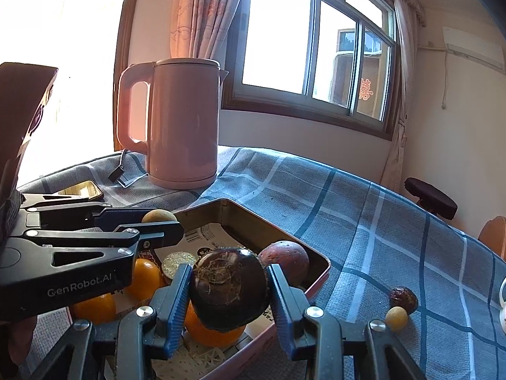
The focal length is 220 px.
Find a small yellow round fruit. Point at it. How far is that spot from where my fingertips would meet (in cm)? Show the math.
Where the fingertips would meet: at (229, 273), depth ≈ 12.9 cm
Small yellow round fruit: at (154, 215), depth ≈ 16.3 cm
Ahead = object depth - fingertip depth = 16.3 - 12.9 = 3.4 cm
Right of the fingertips ≈ -5.7 cm
Down from the fingertips ≈ -3.4 cm
Straight-line distance = sqrt(ahead^2 + right^2 + down^2) = sqrt(3.4^2 + (-5.7)^2 + (-3.4)^2) = 7.5 cm
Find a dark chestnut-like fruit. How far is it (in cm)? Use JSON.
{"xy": [229, 291], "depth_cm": 9.5}
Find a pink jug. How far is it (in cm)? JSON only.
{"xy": [180, 144], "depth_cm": 35.4}
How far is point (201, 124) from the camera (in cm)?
35.1
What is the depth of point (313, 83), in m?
1.204
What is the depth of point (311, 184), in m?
0.368
